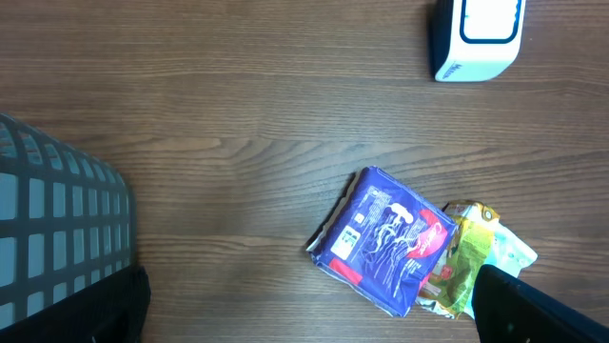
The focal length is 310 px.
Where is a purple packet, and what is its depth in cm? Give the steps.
Location: (382, 241)
Opposite edges: (353, 287), (415, 193)
Apparent size = sqrt((415 - 353)^2 + (287 - 193)^2) = 113 px
Actual size: about 12.6 cm
Distance = focal length * actual size / apparent size = 310 * 12.6 / 113 = 34.6 cm
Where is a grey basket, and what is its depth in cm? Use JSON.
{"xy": [67, 195], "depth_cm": 23.3}
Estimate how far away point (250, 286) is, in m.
0.38
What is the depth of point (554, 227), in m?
0.42
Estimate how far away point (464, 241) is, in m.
0.35
